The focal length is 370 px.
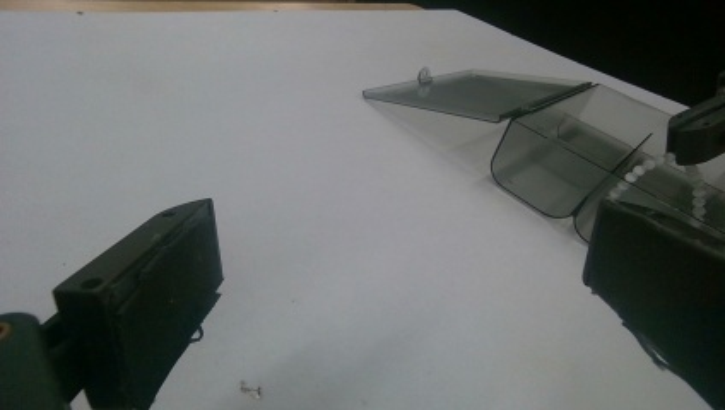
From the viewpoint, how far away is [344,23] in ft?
1.571

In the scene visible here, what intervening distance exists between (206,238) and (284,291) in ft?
0.260

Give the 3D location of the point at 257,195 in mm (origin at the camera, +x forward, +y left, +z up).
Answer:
(194, 55, 5)

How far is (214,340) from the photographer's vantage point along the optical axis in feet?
0.429

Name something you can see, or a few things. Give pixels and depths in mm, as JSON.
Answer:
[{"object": "box", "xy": [546, 161], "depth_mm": 222}]

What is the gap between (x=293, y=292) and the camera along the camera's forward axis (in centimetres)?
15.3

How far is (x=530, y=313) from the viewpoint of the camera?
0.567 ft

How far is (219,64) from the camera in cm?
30.7

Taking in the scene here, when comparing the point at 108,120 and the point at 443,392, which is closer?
the point at 443,392

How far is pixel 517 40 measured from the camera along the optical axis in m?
0.625

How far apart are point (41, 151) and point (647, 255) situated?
0.805 ft

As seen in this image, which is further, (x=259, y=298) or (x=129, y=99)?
(x=129, y=99)

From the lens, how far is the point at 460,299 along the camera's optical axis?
0.170 meters

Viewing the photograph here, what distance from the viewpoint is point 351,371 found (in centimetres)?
13.3

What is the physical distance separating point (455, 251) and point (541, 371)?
0.066 metres

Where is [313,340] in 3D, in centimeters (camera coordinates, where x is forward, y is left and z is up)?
(13.9, 1.8, -5.1)

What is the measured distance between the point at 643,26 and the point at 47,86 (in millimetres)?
962

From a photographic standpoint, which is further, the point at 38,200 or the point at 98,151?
the point at 98,151
